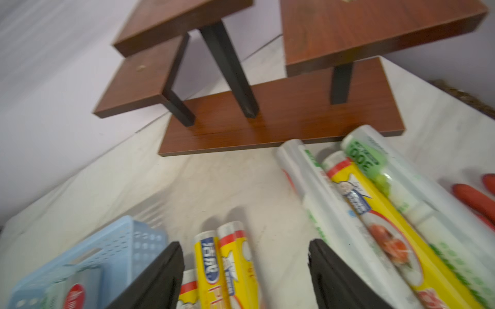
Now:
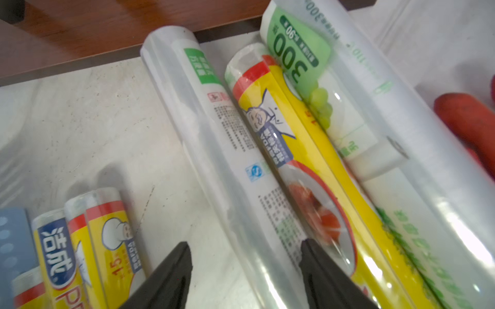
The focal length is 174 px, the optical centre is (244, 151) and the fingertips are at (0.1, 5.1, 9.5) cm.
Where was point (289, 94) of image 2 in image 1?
[363, 176]
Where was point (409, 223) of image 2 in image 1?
[449, 249]
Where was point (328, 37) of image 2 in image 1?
[382, 153]
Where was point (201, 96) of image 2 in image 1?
[317, 172]
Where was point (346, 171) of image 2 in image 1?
[404, 220]
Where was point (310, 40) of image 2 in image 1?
[373, 153]
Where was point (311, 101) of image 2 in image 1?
[376, 180]
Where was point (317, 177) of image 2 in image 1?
[388, 220]
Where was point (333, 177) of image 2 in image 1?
[397, 221]
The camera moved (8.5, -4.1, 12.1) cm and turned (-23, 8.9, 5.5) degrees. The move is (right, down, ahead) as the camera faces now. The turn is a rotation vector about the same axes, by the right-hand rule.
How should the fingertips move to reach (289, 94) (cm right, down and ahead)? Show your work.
Same point in image 1: (363, 176)
Lens distortion: small
With the camera's turn undone = (363, 176) rotated by (23, -8.9, -5.5) degrees = (328, 96)
Shift in x = 328 − 289 = 39 px
Pixels from centre = 328 − 244 = 84 px
Depth = (focal length × move right − pixels from centre × move ahead) ÷ shift = (174 × 8.5 − 84 × 12.1) ÷ 39 = (1479 − 1016.4) ÷ 39 = 462.6 ÷ 39 = 11.9 cm
Right of the camera ≈ 3.1 cm
Down from the camera ≈ -3.6 cm
Offset = (right, down, depth) − fingertips = (3.1, -3.6, 11.9) − (0.1, 5.1, 9.5) = (3.0, -8.7, 2.4) cm
Between the fingers? no
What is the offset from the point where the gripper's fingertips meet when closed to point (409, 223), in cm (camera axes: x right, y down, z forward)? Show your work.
Same point in image 1: (449, 249)
Lens distortion: small, but non-square pixels can throw off triangulation
Estimated depth ≈ 8.8 cm
Right of the camera ≈ 8.3 cm
Down from the camera ≈ 3.4 cm
Offset = (right, down, depth) − fingertips = (8.3, 3.4, 8.8) − (0.1, 5.1, 9.5) = (8.2, -1.7, -0.7) cm
Between the fingers? no
